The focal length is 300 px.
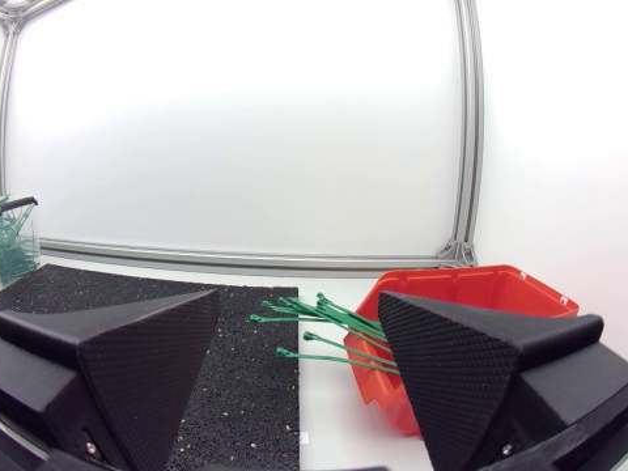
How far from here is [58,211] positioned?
0.589m

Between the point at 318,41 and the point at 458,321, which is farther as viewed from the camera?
the point at 318,41

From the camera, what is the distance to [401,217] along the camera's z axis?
0.639 m

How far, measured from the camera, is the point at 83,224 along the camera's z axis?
0.604 m

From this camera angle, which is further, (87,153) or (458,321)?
(87,153)

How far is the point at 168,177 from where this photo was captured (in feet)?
1.930

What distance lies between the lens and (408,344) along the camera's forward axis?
0.084 m

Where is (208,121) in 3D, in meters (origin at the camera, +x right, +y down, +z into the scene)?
(-0.219, -0.238, 0.562)

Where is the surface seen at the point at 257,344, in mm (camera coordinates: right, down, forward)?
(-72, 141, 360)

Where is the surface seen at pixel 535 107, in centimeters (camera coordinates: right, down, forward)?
(38.8, -21.4, 37.4)

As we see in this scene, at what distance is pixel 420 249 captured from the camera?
661 millimetres

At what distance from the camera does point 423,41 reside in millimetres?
531

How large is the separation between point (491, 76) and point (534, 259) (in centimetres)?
38.5

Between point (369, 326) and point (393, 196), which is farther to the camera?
point (393, 196)

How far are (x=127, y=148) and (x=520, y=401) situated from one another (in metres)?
0.736

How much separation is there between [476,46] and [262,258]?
0.676 meters

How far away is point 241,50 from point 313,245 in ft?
1.480

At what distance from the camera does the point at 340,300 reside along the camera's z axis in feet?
1.714

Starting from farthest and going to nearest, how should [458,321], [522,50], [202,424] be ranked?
1. [522,50]
2. [202,424]
3. [458,321]

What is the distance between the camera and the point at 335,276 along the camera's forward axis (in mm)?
618

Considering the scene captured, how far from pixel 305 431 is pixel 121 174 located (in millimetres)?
645

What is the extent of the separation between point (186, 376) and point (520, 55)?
642 millimetres

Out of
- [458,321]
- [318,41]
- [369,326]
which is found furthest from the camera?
[318,41]
